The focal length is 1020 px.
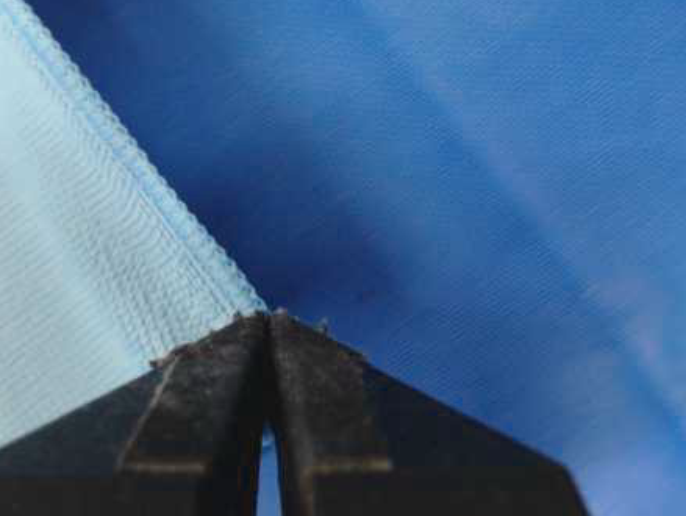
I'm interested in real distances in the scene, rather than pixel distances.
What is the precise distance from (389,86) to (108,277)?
0.064 metres

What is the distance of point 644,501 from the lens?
0.185 m

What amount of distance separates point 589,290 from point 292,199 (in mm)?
57

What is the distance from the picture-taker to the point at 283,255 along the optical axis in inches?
7.54

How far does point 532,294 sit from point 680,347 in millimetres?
28

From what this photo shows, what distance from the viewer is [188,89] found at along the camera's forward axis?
19.6 cm

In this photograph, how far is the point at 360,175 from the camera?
0.634 ft

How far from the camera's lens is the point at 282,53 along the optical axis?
0.197m

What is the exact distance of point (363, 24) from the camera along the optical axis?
0.197m

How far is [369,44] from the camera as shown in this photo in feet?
0.644

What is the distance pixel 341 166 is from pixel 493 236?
31 mm

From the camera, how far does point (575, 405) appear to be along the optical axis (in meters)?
0.187

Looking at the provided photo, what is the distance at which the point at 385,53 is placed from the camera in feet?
0.644

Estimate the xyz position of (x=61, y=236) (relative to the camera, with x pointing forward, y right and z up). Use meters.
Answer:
(0.184, -0.051, 0.004)

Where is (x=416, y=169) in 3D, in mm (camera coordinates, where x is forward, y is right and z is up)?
(193, 14, 17)

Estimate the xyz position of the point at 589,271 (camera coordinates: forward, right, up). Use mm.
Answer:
(190, 45, -3)

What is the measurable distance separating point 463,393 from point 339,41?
71 millimetres
